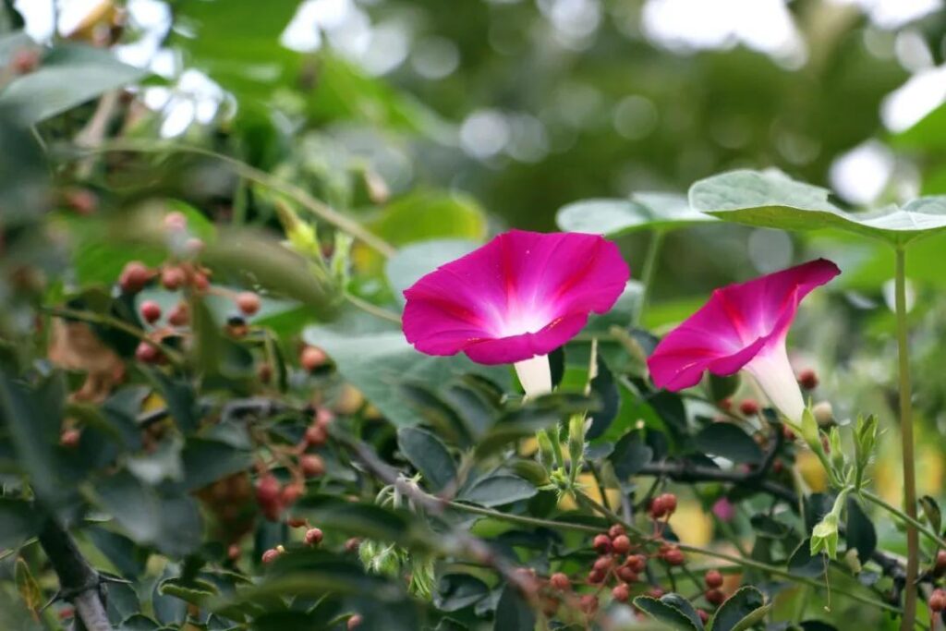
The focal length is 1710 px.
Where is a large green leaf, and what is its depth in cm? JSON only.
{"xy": [389, 363], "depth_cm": 52.4}
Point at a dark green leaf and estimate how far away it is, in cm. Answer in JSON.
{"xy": [498, 490], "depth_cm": 41.8}
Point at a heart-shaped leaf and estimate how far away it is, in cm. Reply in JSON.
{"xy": [629, 214], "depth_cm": 54.7}
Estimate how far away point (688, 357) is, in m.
0.46
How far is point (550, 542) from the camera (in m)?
0.46
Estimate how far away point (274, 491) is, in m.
0.48
